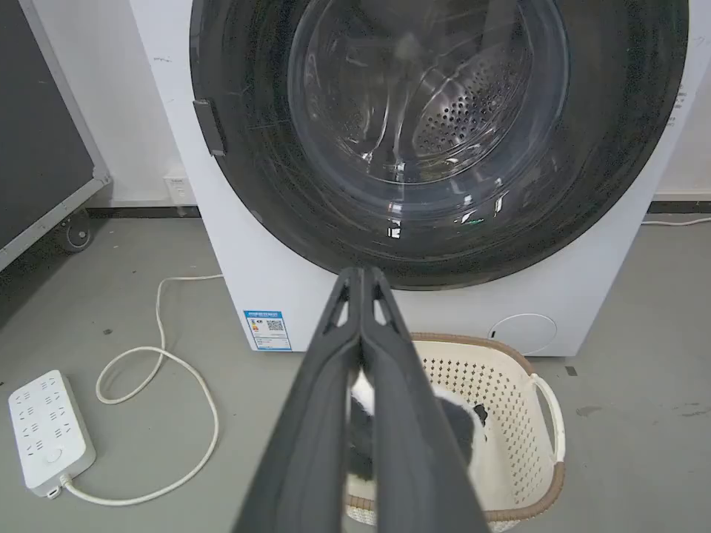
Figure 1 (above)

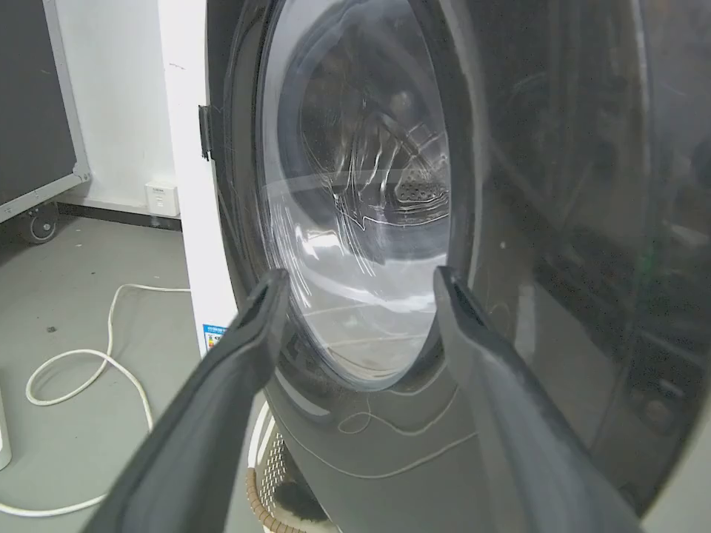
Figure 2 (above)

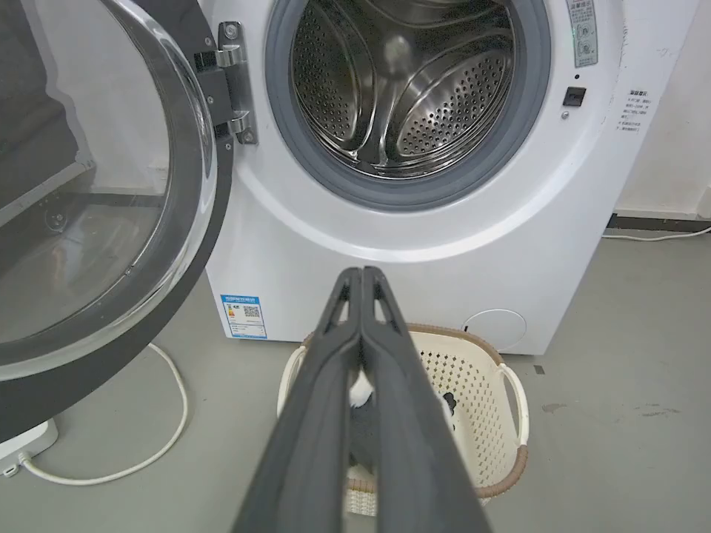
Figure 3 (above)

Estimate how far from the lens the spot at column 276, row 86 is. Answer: around 44.4 centimeters
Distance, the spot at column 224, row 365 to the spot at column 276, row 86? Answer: around 50.4 centimeters
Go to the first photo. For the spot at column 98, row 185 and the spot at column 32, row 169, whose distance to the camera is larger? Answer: the spot at column 98, row 185
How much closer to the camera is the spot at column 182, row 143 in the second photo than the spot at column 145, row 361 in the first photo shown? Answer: 29.8 centimeters
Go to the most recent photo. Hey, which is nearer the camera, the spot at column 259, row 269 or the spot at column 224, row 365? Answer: the spot at column 259, row 269
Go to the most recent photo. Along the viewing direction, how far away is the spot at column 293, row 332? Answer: around 68.3 centimeters
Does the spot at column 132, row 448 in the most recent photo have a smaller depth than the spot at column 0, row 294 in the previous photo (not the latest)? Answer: yep
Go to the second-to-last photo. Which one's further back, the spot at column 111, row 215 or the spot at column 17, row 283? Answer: the spot at column 111, row 215
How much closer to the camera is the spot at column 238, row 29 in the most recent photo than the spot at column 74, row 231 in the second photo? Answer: 74.2 centimeters
